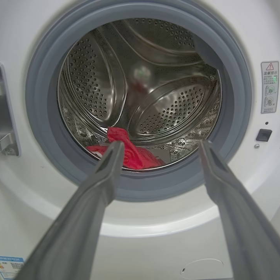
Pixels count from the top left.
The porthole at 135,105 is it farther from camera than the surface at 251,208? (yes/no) yes
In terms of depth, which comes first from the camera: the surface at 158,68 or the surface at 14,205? the surface at 14,205
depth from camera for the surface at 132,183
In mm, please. 402 millimetres
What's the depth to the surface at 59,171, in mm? 351 millimetres
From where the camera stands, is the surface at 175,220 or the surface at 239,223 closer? the surface at 239,223
